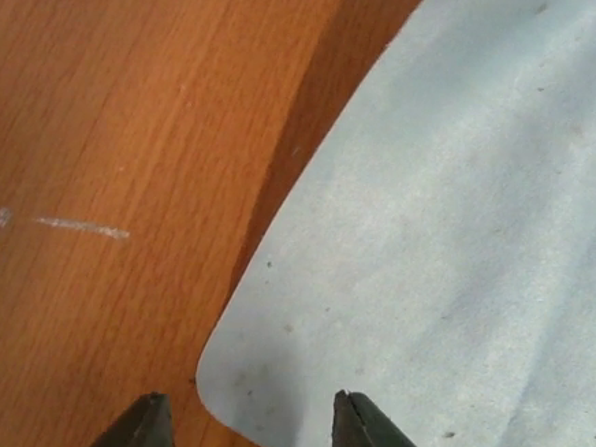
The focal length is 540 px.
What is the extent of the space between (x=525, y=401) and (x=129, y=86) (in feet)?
0.36

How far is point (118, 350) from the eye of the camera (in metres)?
0.12

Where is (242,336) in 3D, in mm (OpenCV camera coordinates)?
(-12, 25, 116)

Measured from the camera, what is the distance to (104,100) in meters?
0.12

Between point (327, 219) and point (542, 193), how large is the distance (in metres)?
0.05

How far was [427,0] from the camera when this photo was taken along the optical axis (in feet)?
0.41

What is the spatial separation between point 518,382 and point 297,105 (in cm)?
7.5

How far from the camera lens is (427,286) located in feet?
0.38

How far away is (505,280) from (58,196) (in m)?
0.10

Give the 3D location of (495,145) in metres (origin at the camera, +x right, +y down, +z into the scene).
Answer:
(0.043, -0.017, 0.121)

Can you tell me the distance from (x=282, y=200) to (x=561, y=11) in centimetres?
7.5

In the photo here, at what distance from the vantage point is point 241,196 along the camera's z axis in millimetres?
121

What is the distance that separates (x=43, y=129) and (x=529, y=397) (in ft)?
0.41

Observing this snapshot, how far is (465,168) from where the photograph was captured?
0.12 meters

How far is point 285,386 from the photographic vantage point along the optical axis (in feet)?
0.37

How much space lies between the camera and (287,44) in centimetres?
12.6

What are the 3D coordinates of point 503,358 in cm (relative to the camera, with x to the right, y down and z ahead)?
(4.2, 2.8, 11.4)

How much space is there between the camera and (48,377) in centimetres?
11.5
